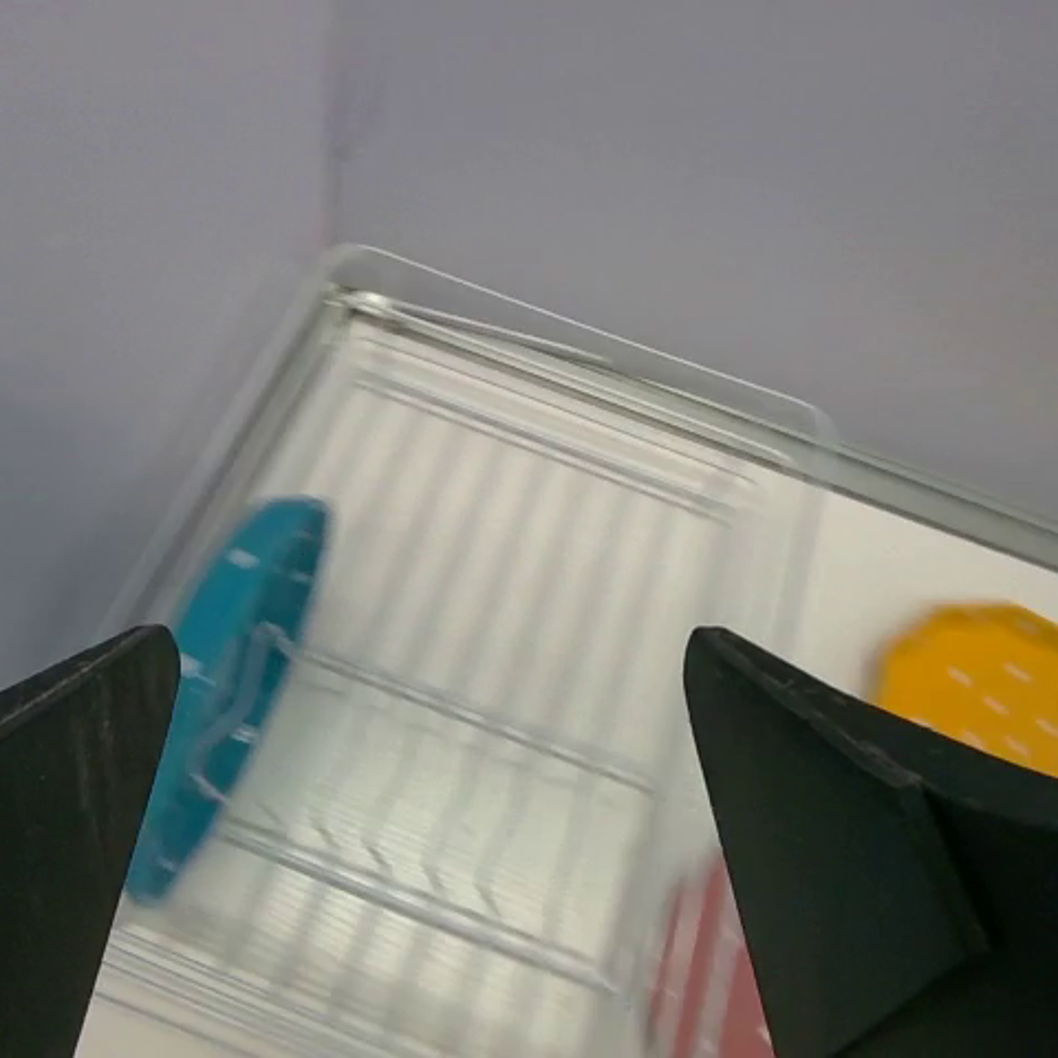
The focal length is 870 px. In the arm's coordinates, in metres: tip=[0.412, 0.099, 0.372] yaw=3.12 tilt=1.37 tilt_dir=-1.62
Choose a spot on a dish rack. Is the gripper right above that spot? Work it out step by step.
Dish rack: pixel (463, 816)
Where the gripper would land: (381, 880)
Error right in the image ~ 0.044 m
Error up in the image ~ 0.035 m
Image right, in the arm's axes = (cos(yaw), sin(yaw)) = (cos(3.12), sin(3.12)) = (-1.000, 0.022)
Image up, in the arm's axes = (-sin(yaw), cos(yaw)) = (-0.022, -1.000)
Move = error right * image right + error up * image up = 0.044 * (-1.000, 0.022) + 0.035 * (-0.022, -1.000) = (-0.045, -0.034) m
New position = tip + move = (0.412, 0.099) + (-0.045, -0.034) = (0.367, 0.065) m
Distance to move = sqrt((-0.045)**2 + (-0.034)**2) = 0.056 m
Lined up (within 0.02 m)? 0.056 >= 0.02, so no
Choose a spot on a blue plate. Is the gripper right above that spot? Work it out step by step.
Blue plate: pixel (247, 607)
Where the gripper would land: (381, 880)
Error right in the image ~ -0.061 m
Error up in the image ~ 0.082 m
Image right, in the arm's axes = (cos(yaw), sin(yaw)) = (cos(3.12), sin(3.12)) = (-1.000, 0.022)
Image up, in the arm's axes = (-sin(yaw), cos(yaw)) = (-0.022, -1.000)
Move = error right * image right + error up * image up = -0.061 * (-1.000, 0.022) + 0.082 * (-0.022, -1.000) = (0.059, -0.083) m
New position = tip + move = (0.412, 0.099) + (0.059, -0.083) = (0.471, 0.016) m
Distance to move = sqrt(0.059**2 + (-0.083)**2) = 0.102 m
Lined up (within 0.02 m)? 0.102 >= 0.02, so no
